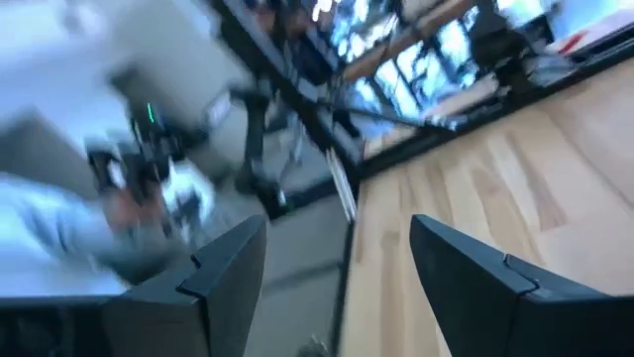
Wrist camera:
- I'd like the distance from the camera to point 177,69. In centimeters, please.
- 384.4 centimeters
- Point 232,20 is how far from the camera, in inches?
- 23.1 inches
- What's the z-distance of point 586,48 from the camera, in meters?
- 0.560 meters
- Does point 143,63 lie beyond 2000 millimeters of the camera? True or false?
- true
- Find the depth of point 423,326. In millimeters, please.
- 398 millimeters
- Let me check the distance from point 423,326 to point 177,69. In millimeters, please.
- 4144 millimeters
